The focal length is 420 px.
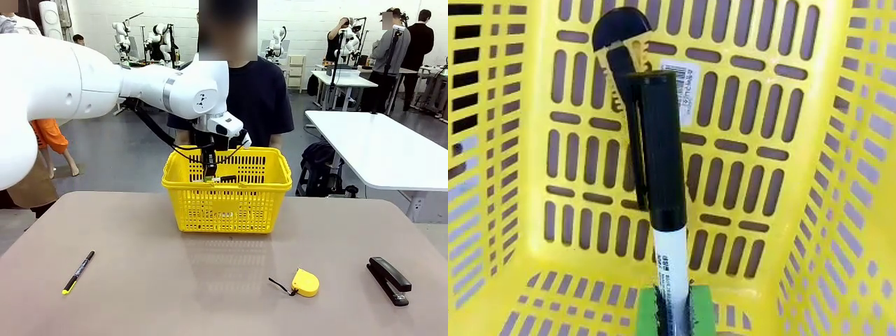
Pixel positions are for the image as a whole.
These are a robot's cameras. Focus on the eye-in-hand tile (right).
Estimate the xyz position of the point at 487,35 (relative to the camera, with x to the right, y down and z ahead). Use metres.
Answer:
(-0.097, -0.072, 0.197)

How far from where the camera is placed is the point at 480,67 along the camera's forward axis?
19.8cm

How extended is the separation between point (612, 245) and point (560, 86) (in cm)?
12.0

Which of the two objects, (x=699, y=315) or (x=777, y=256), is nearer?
(x=699, y=315)

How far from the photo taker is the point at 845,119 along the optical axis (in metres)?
0.223

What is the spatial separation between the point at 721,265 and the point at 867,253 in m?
0.131

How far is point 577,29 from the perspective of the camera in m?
0.247

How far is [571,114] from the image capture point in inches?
10.49

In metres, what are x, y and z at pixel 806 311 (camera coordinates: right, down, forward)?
(0.083, 0.086, 0.235)

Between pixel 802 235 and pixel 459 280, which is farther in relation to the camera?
pixel 802 235

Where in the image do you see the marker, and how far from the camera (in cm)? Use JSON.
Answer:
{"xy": [660, 174], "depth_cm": 12.1}

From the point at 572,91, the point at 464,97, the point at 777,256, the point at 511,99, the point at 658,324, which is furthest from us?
the point at 777,256

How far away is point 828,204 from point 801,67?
85 millimetres

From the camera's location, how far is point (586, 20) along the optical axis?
245mm

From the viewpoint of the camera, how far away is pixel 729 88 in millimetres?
254

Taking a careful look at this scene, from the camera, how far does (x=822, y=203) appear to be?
0.791 feet

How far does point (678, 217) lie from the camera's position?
0.126m

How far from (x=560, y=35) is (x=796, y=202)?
0.620 ft
